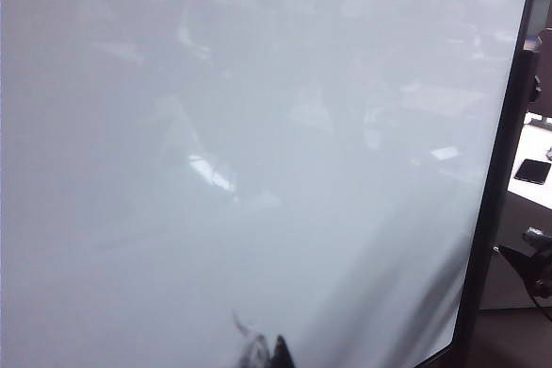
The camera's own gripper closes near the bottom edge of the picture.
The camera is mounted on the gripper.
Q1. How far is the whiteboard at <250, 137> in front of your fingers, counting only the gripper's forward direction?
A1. 9.9 inches from the fingertips.

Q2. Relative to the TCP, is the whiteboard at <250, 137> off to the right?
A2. nope

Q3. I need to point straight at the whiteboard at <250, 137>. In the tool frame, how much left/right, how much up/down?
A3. It's 1.6 inches left and 2.2 inches down in the gripper's frame.

